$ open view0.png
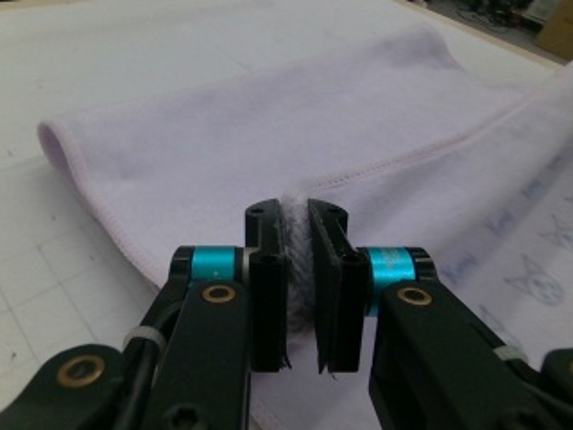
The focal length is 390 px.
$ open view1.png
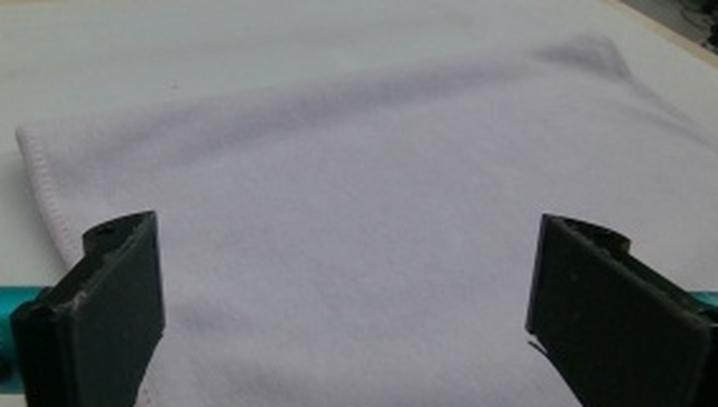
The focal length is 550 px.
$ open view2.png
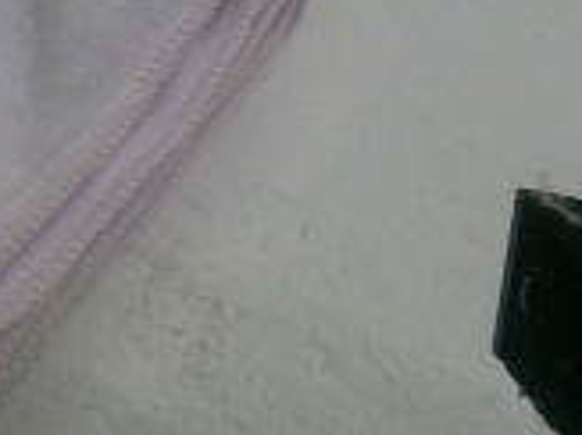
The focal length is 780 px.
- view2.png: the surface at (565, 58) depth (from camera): 24.5 centimetres
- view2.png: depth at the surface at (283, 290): 17.3 centimetres
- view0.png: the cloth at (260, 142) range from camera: 23.8 centimetres
